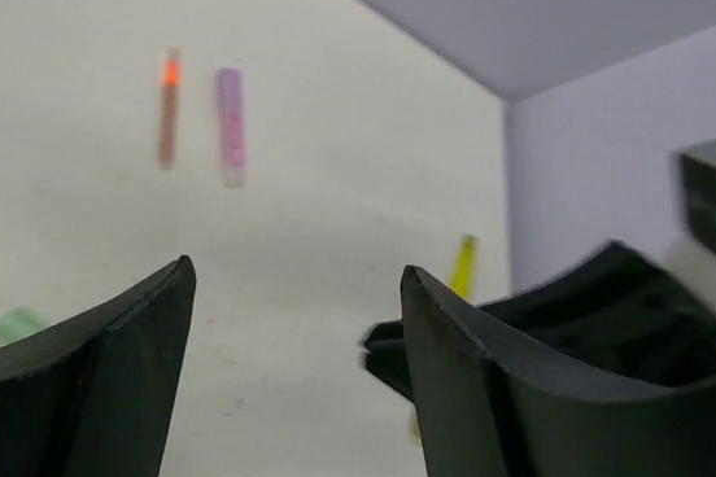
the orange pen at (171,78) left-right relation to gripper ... left
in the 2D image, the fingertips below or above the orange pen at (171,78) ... below
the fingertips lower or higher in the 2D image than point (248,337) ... higher
